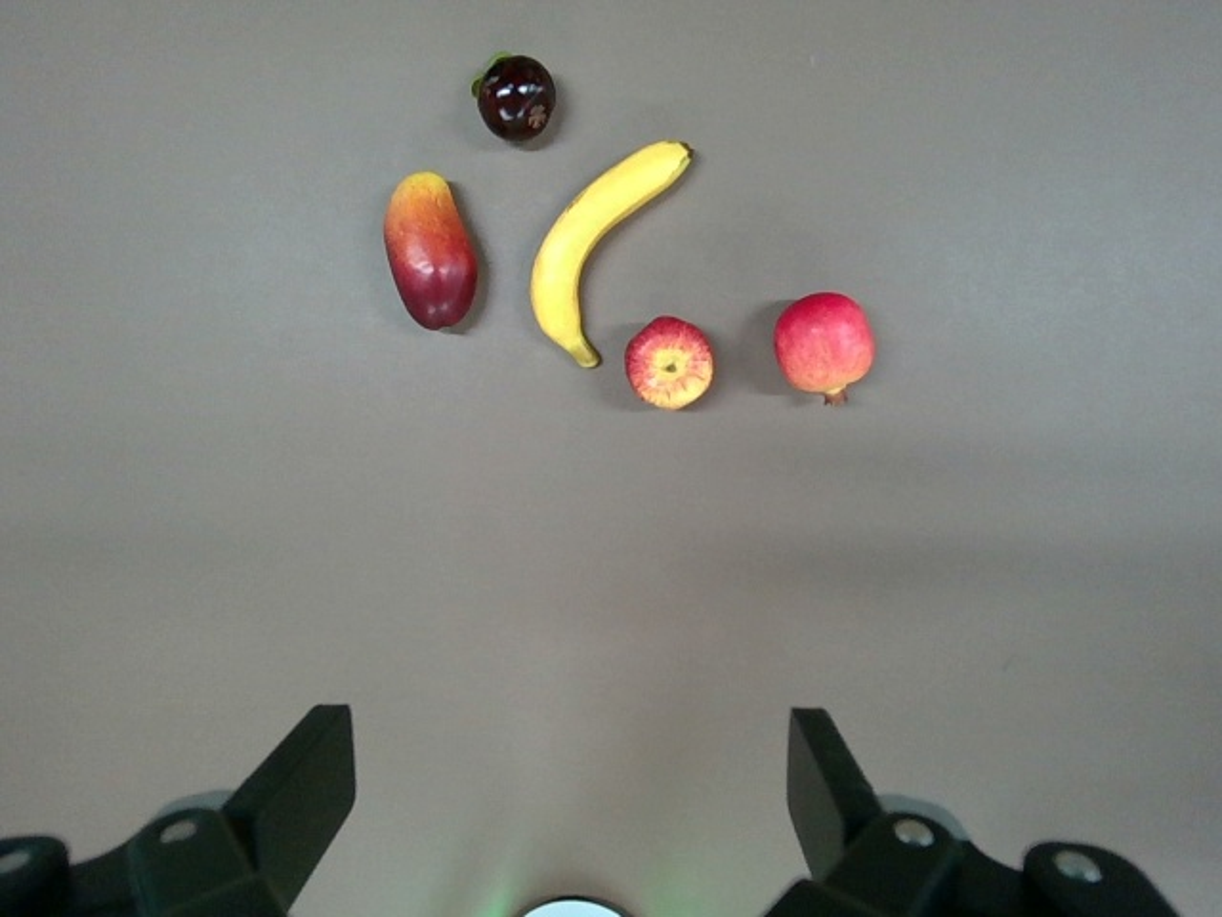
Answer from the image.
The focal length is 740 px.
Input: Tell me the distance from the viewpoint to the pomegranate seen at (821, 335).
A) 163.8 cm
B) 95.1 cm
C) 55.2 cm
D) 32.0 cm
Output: C
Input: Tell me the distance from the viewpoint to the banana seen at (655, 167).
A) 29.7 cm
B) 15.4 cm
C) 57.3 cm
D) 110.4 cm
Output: C
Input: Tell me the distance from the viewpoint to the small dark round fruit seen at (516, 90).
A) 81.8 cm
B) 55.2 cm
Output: B
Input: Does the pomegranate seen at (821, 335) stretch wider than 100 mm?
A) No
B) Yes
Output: A
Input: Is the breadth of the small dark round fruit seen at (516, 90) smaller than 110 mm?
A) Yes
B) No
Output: A
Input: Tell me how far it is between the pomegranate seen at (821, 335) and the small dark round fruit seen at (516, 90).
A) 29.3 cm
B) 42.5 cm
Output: A
